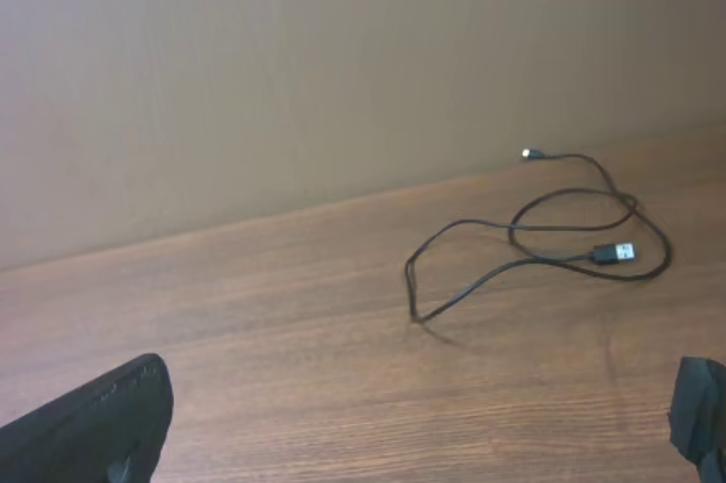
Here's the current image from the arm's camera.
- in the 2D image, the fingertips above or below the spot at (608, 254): below
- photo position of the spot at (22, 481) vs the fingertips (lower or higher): lower
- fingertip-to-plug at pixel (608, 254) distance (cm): 35.4
